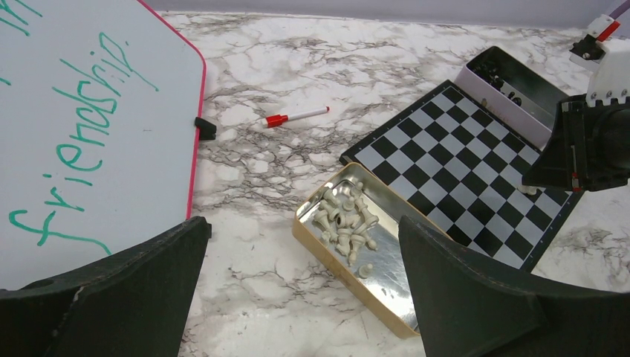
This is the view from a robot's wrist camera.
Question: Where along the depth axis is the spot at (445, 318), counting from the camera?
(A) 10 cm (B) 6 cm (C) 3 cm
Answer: (A) 10 cm

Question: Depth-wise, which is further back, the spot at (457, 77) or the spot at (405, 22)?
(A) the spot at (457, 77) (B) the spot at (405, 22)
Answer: (B) the spot at (405, 22)

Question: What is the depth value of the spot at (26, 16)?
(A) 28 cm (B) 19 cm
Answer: (A) 28 cm

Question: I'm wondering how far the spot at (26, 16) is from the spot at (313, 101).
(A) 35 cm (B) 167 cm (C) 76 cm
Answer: (A) 35 cm

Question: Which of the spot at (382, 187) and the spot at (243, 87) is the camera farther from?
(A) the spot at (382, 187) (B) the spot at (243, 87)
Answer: (B) the spot at (243, 87)

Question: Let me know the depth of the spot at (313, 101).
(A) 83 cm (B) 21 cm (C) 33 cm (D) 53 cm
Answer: (D) 53 cm

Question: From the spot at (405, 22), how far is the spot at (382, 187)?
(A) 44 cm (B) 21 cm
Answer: (A) 44 cm

